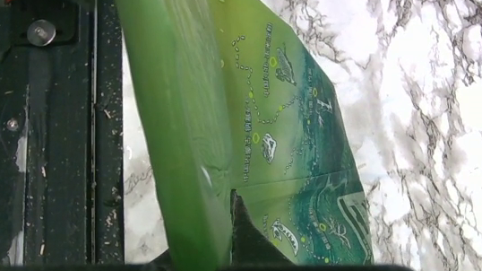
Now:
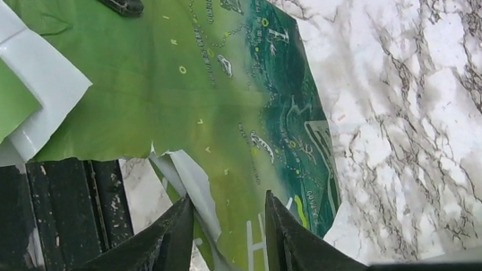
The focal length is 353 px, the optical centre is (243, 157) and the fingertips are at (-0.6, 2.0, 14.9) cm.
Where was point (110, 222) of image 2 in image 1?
[101, 239]
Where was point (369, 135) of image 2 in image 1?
[389, 189]
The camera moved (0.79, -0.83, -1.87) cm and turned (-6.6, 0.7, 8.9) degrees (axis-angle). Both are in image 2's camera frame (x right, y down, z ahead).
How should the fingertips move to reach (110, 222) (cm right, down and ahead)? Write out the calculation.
Same point in image 1: (101, 239)
Lens distortion: small
Without the rotation = (101, 239) rotated by (6.6, -0.7, -8.9) degrees = (110, 218)
Disparity in y = 218 − 222 = -4 px, too small to triangulate
Estimated depth ≈ 36.9 cm
Right of the camera = (x − centre x) × depth / focal length = (110 − 243) × 36.9 / 353 = -13.9 cm
Down from the camera = (y − centre y) × depth / focal length = (222 − 157) × 36.9 / 353 = 6.8 cm
Offset = (right, down, depth) − fingertips = (-13.9, 6.8, 36.9) − (-0.6, 2.0, 14.9) = (-13.3, 4.8, 22.0) cm
Between the fingers? no
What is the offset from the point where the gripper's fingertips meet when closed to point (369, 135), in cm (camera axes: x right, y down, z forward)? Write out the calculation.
Same point in image 1: (389, 189)
Lens distortion: small
Without the rotation = (389, 189) rotated by (6.6, -0.7, -8.9) degrees = (384, 126)
Disparity in x = 384 − 369 = 15 px
Pixels from centre = 384 − 243 = 141 px
Depth = (focal length × move right − pixels from centre × move ahead) / disparity = (353 × 0.79 − 141 × (-1.87)) / 15 = (278.87 − (-263.67)) / 15 = 542.54 / 15 = 36.2 cm
Right of the camera = (x − centre x) × depth / focal length = (369 − 243) × 36.2 / 353 = 12.9 cm
Down from the camera = (y − centre y) × depth / focal length = (135 − 157) × 36.2 / 353 = -2.3 cm
Offset = (right, down, depth) − fingertips = (12.9, -2.3, 36.2) − (-0.6, 2.0, 14.9) = (13.5, -4.3, 21.3) cm
Between the fingers? no
